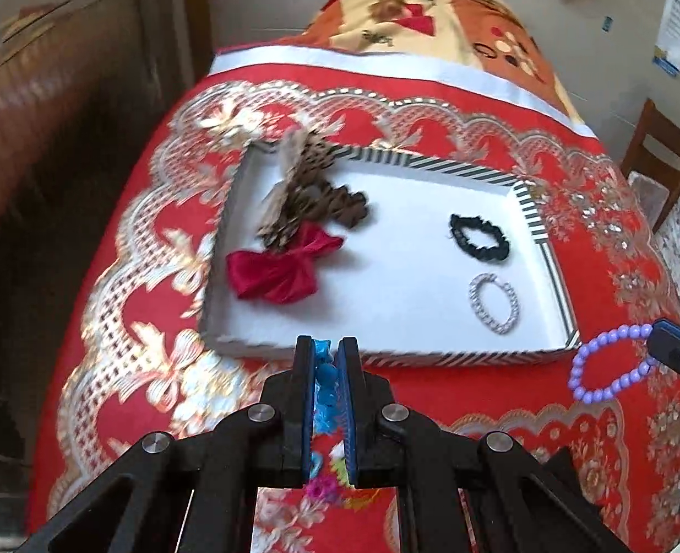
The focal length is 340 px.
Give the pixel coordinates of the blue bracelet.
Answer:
[325, 375]

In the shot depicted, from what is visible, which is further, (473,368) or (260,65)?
(260,65)

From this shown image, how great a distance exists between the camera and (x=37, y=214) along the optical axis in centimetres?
29.1

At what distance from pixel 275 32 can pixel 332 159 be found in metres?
0.563

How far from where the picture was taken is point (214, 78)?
42.1 cm

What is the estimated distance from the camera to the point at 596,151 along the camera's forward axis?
482 mm

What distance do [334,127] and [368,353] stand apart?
304mm

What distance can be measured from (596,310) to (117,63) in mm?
781

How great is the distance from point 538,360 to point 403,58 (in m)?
0.455

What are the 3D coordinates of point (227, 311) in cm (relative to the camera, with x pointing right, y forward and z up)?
(-9.2, 26.5, -2.9)

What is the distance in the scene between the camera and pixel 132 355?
23.8 cm

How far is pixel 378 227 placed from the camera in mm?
337

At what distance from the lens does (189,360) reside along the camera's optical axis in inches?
9.62

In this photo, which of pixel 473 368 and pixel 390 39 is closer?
pixel 473 368

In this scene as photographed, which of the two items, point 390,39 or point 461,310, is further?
point 390,39

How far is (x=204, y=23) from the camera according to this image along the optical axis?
1.929ft

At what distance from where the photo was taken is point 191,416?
22.2 cm

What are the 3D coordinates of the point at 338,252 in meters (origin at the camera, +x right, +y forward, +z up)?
(-0.001, 0.315, 0.022)
